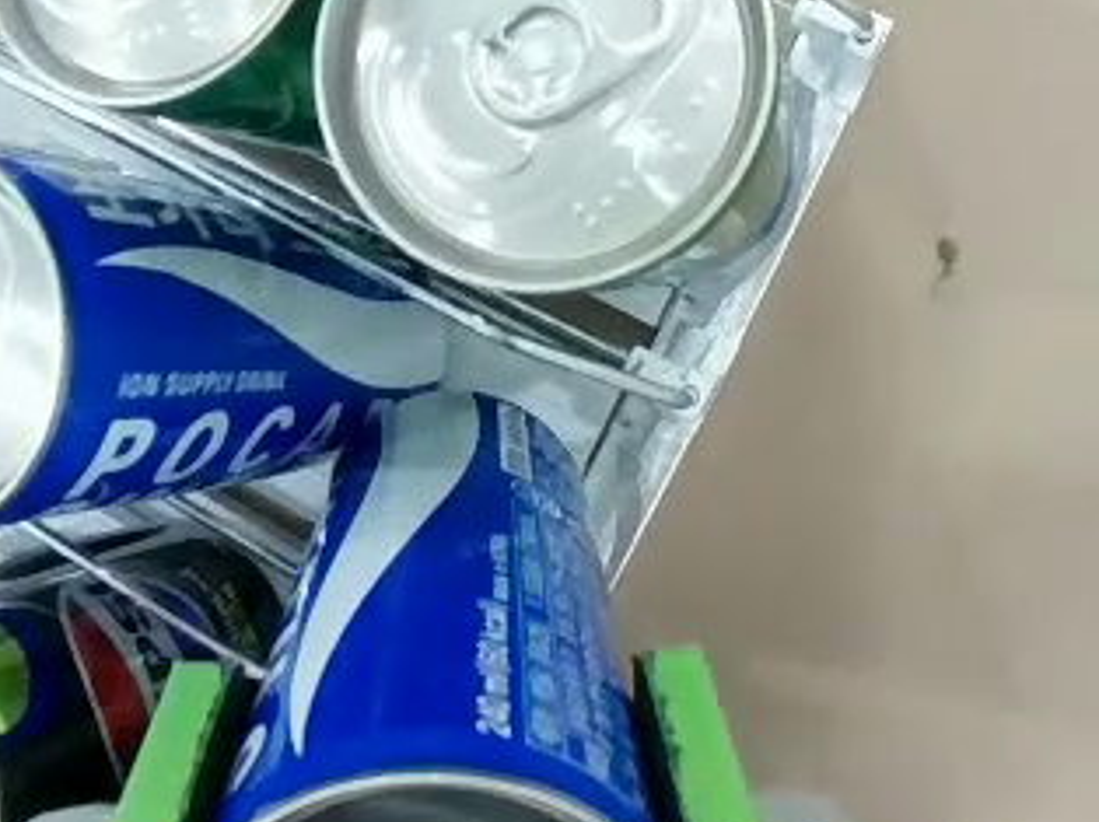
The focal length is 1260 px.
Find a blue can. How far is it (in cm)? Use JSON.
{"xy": [36, 334], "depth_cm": 15.4}
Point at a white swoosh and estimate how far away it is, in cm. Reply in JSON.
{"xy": [386, 348], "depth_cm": 23.2}
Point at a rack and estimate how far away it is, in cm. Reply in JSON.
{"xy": [628, 365], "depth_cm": 26.8}
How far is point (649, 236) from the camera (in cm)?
13.5
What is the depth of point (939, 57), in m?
0.255
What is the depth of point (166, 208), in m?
0.182
